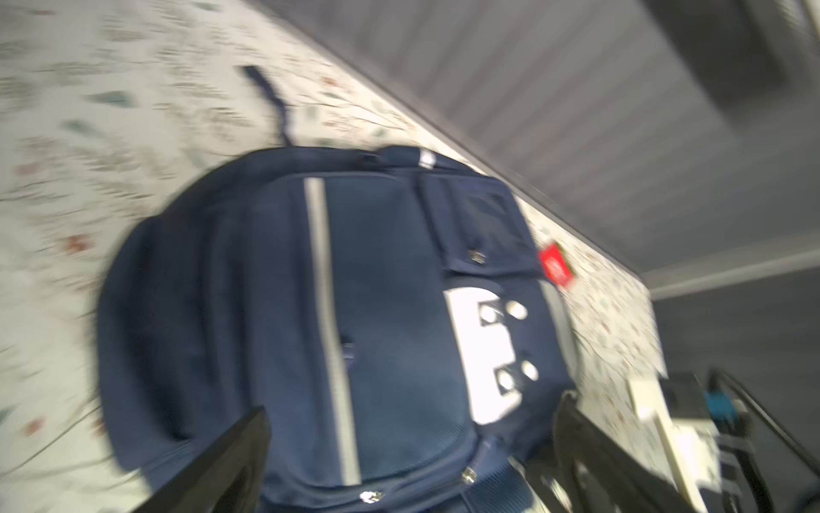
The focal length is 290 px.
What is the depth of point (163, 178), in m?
0.265
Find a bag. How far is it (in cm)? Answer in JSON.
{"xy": [334, 289], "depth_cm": 23.2}
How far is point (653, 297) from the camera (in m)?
0.763
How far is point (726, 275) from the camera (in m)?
0.651
